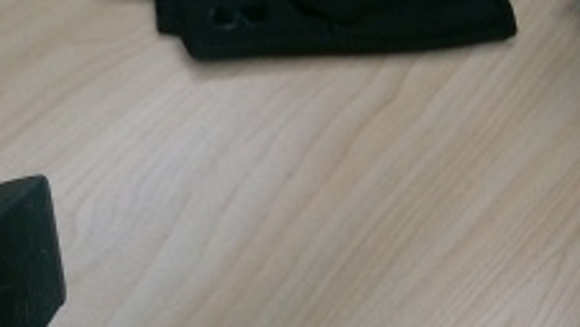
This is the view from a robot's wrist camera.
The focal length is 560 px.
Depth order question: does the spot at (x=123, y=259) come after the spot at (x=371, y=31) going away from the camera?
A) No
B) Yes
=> A
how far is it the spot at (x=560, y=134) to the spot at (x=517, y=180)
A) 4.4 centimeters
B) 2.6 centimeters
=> A
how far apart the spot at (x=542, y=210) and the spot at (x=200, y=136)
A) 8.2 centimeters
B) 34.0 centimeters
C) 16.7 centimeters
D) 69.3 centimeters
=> C
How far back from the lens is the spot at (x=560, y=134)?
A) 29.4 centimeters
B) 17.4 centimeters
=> A
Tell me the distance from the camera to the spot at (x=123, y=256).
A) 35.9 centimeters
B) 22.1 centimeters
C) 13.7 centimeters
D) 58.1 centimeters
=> B
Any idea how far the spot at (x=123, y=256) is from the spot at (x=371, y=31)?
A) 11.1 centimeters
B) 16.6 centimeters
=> B
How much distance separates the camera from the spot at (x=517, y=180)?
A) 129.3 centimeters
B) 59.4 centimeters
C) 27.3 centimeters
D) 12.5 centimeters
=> C
